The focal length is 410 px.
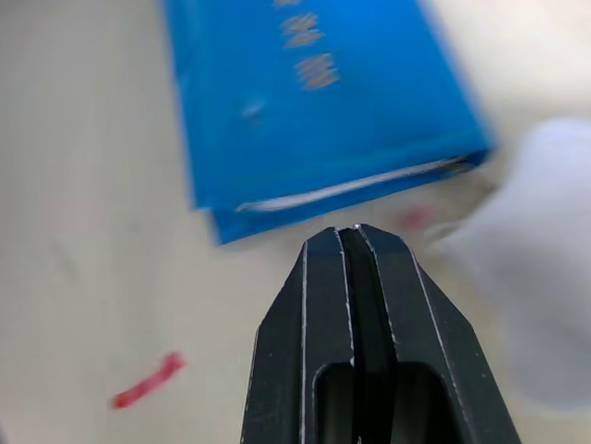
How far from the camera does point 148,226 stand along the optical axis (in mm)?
123

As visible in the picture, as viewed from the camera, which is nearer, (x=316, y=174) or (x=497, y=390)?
(x=497, y=390)

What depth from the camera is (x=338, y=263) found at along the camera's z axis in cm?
7.4

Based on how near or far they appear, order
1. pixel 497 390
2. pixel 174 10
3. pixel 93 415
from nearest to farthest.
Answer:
1. pixel 497 390
2. pixel 93 415
3. pixel 174 10

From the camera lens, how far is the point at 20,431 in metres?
0.11

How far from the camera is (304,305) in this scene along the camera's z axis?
2.59 inches

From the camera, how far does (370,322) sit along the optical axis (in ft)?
0.21

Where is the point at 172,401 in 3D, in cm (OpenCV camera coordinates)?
(-3.2, 4.7, 10.9)

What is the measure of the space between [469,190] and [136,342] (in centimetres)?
10.5

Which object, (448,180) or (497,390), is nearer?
(497,390)

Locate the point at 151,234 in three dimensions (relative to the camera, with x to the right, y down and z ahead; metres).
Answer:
(-0.042, 0.004, 0.123)

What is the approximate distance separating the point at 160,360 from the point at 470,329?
0.08m

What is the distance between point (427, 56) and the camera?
12.4cm

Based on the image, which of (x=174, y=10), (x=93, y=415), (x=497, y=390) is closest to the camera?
(x=497, y=390)

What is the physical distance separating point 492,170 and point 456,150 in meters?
0.02

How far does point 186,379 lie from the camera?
4.34 inches

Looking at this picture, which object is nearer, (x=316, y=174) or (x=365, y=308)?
(x=365, y=308)

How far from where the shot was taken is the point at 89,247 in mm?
122

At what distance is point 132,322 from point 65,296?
21 mm

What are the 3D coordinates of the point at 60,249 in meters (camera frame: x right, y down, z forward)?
(-0.069, 0.008, 0.122)

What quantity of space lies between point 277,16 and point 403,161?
6.3 cm

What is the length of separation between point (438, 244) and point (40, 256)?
0.381 feet

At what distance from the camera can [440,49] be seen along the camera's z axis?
126mm
